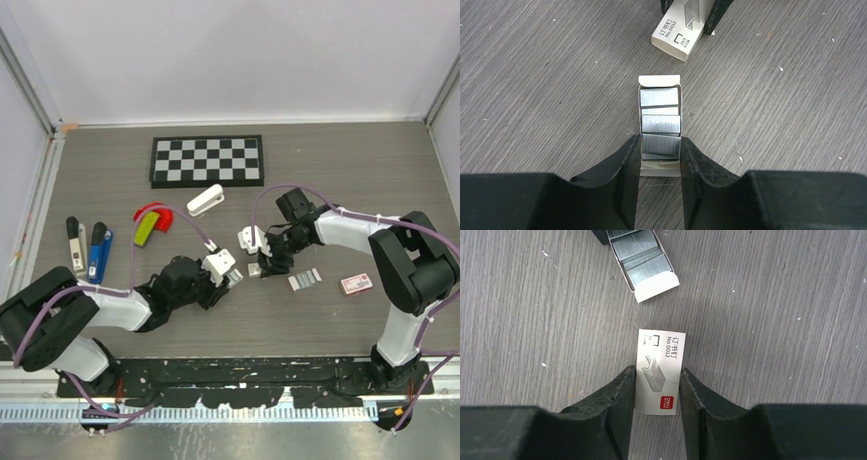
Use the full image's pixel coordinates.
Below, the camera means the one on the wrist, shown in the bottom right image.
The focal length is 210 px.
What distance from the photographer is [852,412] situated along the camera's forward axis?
34 mm

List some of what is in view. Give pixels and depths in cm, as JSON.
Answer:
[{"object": "printed white sleeve", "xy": [659, 349], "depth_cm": 13.2}]

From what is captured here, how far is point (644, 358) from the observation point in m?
0.132

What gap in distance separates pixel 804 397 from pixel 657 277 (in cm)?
14.1

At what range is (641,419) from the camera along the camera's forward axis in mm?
155

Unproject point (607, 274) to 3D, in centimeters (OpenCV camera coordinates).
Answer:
(-3.7, -5.1, 14.5)

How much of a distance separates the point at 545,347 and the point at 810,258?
20.1 centimetres

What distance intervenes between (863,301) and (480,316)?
0.276 meters

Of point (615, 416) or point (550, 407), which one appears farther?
point (550, 407)

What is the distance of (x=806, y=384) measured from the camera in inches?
6.13

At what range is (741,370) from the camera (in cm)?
15.3

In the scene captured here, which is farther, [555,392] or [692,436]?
[555,392]

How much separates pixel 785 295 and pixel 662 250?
0.094 meters

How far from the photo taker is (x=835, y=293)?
15.0cm

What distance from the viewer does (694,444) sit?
0.084m

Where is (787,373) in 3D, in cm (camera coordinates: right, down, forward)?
(9.5, 2.0, 15.5)

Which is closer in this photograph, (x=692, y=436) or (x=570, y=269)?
(x=692, y=436)

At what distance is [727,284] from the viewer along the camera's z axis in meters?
0.147
